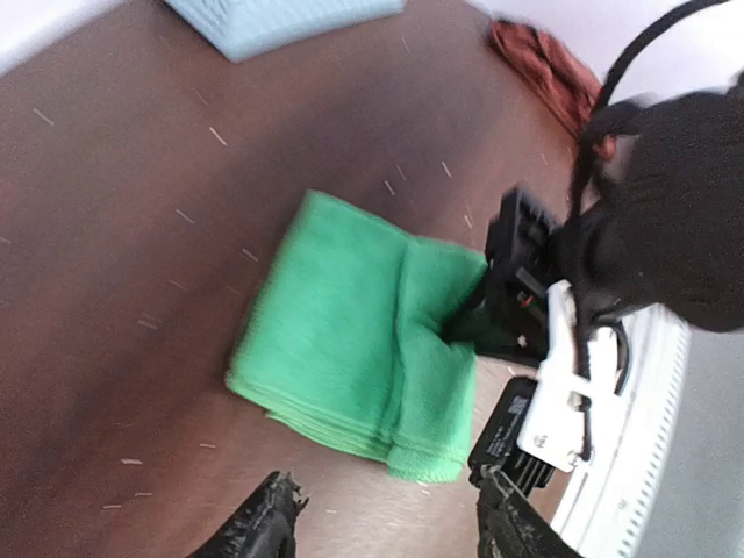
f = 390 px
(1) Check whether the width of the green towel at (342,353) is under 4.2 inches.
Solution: no
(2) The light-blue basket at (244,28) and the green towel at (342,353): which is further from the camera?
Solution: the light-blue basket
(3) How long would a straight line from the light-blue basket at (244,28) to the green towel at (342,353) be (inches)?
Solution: 12.1 inches
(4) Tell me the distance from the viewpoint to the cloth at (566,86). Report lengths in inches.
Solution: 18.4 inches
